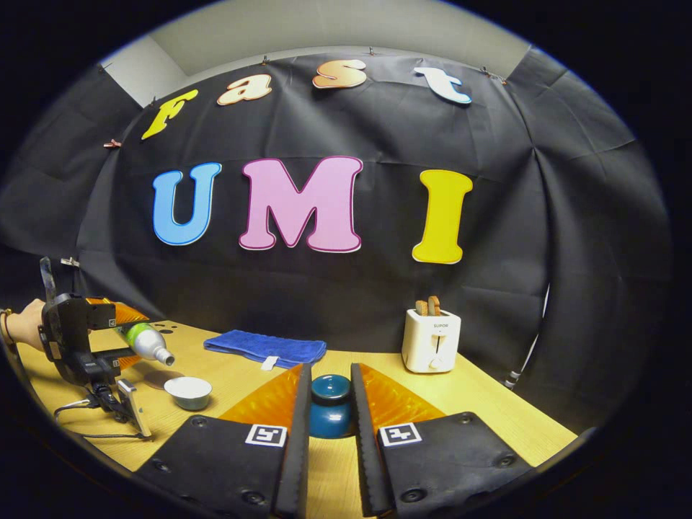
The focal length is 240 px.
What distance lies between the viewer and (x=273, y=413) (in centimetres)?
7.7

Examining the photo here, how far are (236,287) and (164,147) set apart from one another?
81.8 centimetres

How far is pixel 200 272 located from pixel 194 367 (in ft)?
1.30

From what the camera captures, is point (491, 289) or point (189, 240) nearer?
point (491, 289)

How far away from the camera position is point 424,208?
613 millimetres

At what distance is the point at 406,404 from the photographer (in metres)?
0.09

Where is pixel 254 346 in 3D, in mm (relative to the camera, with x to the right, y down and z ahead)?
(-278, 302, 623)

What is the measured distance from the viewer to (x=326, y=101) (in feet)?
2.07

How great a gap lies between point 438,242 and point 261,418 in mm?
632

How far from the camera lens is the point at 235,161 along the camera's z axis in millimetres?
667

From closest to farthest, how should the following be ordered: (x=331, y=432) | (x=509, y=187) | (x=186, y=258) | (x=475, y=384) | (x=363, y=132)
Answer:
(x=331, y=432) → (x=475, y=384) → (x=509, y=187) → (x=363, y=132) → (x=186, y=258)

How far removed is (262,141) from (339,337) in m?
0.79

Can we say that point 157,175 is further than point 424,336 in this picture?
Yes

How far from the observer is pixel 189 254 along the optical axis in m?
0.69

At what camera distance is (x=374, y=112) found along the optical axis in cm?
60.8

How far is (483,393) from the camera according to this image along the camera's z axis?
343 mm

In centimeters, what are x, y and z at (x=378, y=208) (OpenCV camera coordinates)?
(9.2, -16.2, 63.5)

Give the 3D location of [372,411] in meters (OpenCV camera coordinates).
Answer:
(0.013, 0.076, 0.082)

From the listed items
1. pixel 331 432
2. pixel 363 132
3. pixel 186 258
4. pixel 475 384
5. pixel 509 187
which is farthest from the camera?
pixel 186 258

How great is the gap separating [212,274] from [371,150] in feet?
2.27

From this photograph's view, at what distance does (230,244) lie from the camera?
68.8cm

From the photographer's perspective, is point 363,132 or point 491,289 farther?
point 363,132

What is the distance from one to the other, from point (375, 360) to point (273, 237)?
0.52 metres
